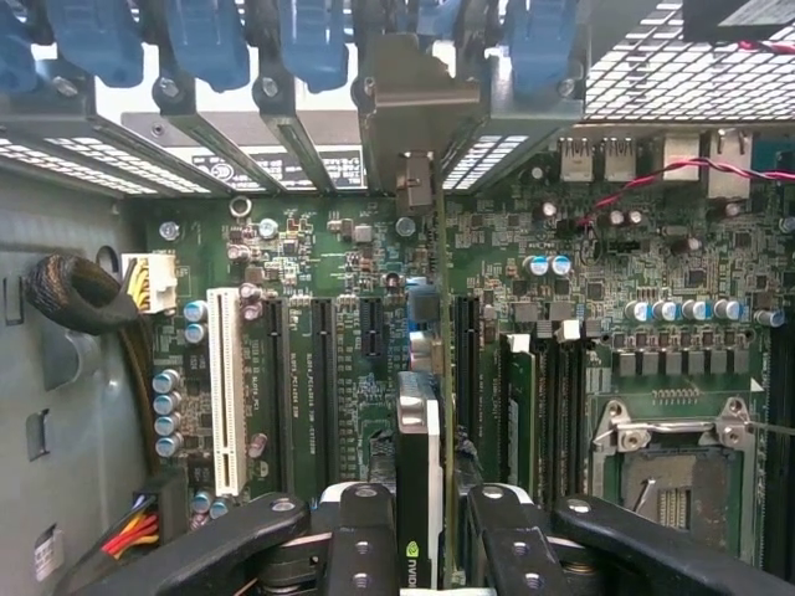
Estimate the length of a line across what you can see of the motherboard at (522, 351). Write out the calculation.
Real size ≈ 27.4 cm
Opposite edges: (154, 320), (768, 373)
Apparent size = √((768 - 154)² + (373 - 320)²) = 616 px
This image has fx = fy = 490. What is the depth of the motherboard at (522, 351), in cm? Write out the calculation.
Depth = focal length × real size / apparent size = 490 × 27.4 / 616 = 21.8 cm
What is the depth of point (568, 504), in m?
0.100
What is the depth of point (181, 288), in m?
0.207
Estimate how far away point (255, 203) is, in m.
0.207
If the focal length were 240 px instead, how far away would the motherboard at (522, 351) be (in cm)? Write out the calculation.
Depth = focal length × real size / apparent size = 240 × 27.4 / 616 = 10.7 cm
